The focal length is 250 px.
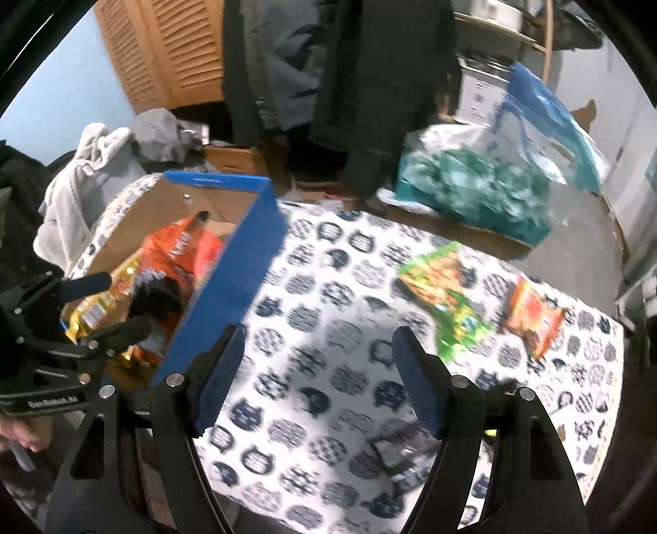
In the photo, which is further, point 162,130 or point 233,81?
point 162,130

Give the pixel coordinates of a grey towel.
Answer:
(86,180)

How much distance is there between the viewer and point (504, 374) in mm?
241

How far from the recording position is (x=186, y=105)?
700mm

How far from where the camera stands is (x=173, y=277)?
23.7 centimetres

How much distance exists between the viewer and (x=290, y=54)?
0.404 metres

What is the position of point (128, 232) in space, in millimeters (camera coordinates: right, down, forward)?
(-303, -53, 320)

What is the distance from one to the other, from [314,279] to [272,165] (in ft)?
2.152

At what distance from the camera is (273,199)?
312 mm

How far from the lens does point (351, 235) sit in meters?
0.350

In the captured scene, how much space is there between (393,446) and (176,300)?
0.867ft

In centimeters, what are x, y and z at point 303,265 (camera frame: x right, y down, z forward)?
(-2.0, -0.1, 34.5)

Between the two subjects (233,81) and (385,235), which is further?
(233,81)

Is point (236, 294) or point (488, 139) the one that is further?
point (488, 139)

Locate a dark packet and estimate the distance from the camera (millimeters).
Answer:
(403,456), 187 millimeters

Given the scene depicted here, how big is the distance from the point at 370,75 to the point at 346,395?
18.24 inches

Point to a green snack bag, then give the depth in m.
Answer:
[442,296], 0.241 m

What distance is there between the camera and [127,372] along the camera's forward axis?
26.1 cm

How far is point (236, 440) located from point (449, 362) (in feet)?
0.872

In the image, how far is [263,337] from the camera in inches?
11.56

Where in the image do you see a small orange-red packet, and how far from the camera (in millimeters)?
(529, 316), 227 millimeters
